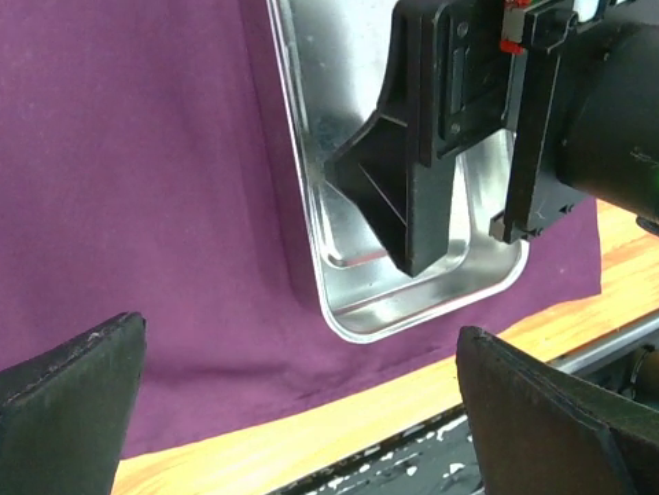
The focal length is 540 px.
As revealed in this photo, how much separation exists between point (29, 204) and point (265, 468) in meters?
0.198

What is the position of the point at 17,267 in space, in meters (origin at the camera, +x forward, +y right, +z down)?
(0.237, -0.144, 0.009)

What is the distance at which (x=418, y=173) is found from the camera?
181 mm

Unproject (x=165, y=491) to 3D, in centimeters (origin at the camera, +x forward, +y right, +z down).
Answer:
(28.4, -9.0, 13.4)

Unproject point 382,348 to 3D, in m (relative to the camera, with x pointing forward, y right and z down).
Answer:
(0.340, 0.033, 0.064)

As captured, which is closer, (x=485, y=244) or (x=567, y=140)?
(x=567, y=140)

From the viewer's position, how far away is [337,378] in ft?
1.059

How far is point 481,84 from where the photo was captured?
17.1cm

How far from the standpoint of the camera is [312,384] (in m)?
0.315

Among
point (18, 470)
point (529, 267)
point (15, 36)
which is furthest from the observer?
point (529, 267)

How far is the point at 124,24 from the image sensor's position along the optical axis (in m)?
0.256

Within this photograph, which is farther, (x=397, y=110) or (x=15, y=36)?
(x=15, y=36)

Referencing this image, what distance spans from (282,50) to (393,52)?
121 millimetres

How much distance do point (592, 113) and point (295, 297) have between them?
0.189m

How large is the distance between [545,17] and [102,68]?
0.196 meters

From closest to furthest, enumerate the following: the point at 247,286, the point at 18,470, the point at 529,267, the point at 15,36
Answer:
the point at 18,470
the point at 15,36
the point at 247,286
the point at 529,267

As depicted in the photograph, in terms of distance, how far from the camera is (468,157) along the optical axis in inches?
14.87

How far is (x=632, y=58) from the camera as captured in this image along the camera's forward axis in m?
0.166

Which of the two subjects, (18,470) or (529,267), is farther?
(529,267)

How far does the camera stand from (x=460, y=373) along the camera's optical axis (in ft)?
0.478

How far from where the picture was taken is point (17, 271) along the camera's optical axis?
23.8 cm

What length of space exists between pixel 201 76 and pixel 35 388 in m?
0.221

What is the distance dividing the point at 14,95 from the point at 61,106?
20 millimetres
